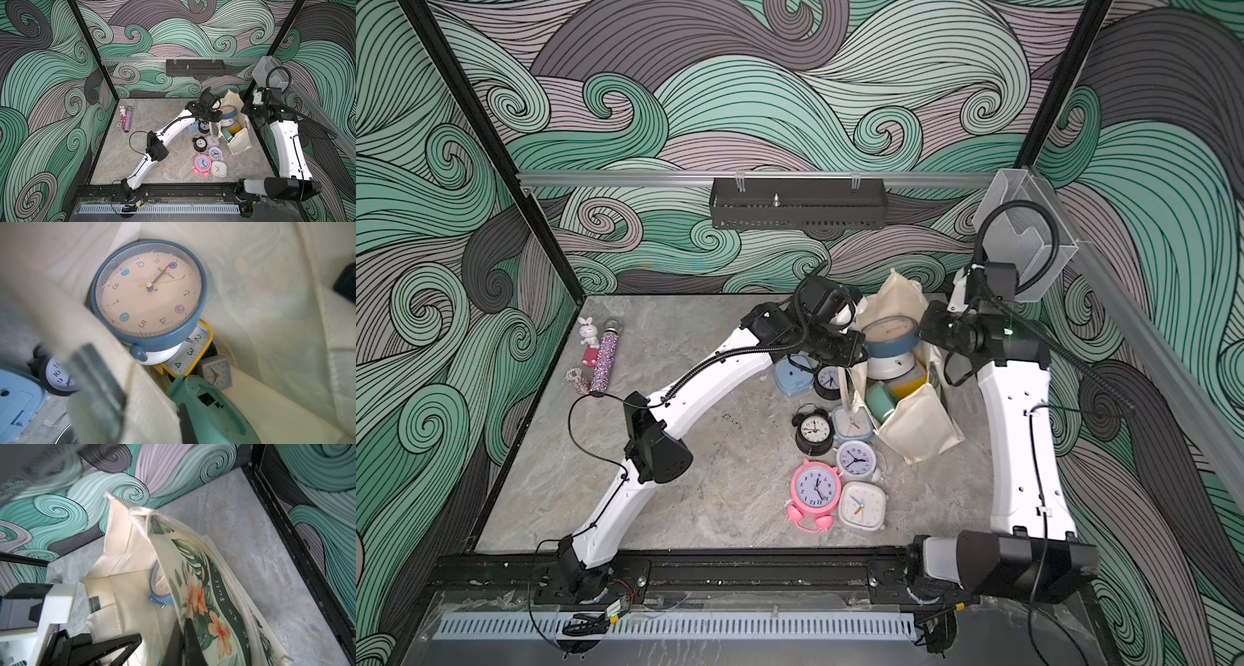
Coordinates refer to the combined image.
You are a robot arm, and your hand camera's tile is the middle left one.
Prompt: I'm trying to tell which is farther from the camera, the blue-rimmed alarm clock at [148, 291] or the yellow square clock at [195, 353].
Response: The yellow square clock.

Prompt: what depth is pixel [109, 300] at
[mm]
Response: 153 mm.

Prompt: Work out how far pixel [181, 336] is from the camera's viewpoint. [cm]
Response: 14.5 cm.

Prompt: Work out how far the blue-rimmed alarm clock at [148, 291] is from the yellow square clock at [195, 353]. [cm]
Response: 11.2 cm.

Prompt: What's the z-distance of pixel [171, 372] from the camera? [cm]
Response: 19.2 cm.

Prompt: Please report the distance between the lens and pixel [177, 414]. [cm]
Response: 7.8 cm.

